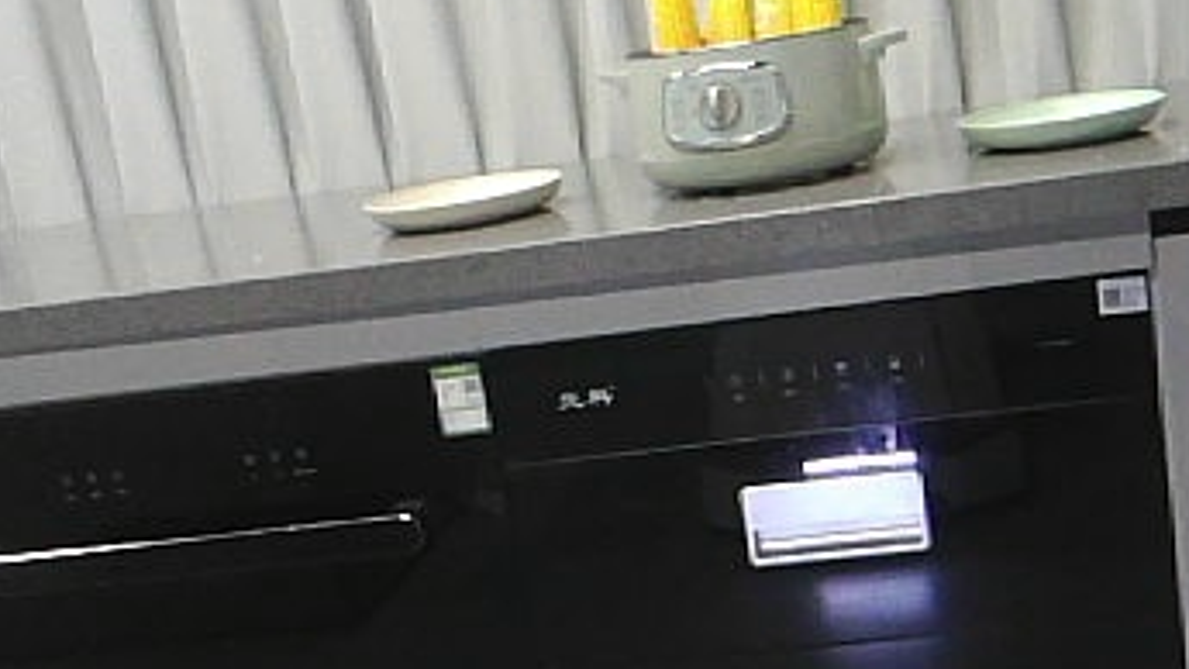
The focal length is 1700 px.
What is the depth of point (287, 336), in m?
1.528
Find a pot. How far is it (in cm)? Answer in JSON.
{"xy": [780, 108], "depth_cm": 153.4}
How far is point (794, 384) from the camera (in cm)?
149.9
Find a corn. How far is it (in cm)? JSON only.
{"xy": [670, 12], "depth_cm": 164.5}
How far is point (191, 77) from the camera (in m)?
2.123
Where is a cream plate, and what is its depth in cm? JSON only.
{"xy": [463, 201], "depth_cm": 160.6}
